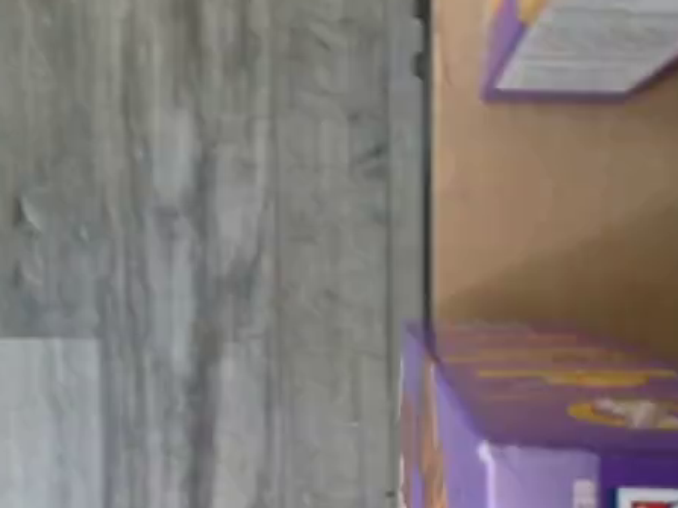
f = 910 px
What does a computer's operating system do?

It manages the computer's hardware and lets other programs run.

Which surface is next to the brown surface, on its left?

The grey wood-grain surface is next to it on the left.

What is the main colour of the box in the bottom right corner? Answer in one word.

Purple

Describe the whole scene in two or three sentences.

A weathered-looking grey surface with a wood-grain pattern fills the left side of the view. On the right is a plain brown surface with printed cartons at its top and bottom. The image is somewhat blurry.

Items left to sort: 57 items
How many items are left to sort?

57 items

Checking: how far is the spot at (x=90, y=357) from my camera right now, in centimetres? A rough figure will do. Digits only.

39

